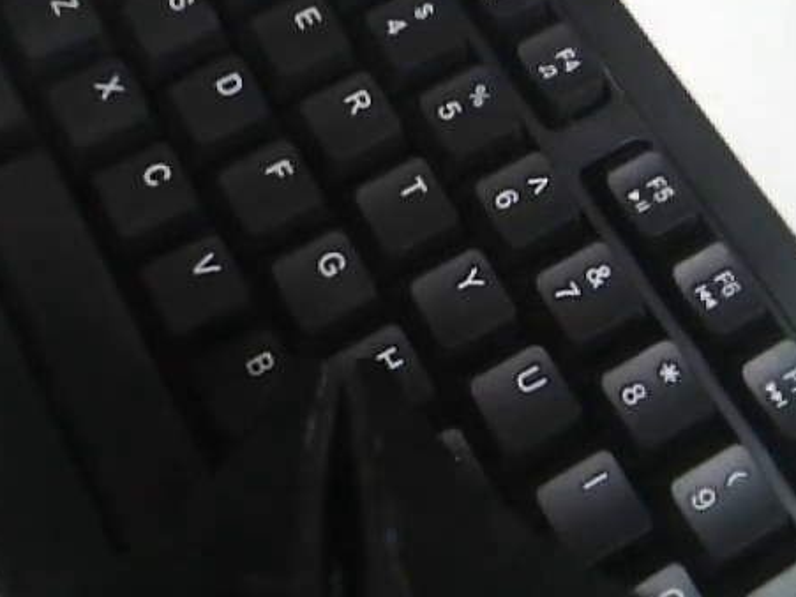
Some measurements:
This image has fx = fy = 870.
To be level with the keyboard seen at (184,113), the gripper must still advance 5 cm.
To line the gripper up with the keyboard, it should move 3 cm left and 4 cm up.
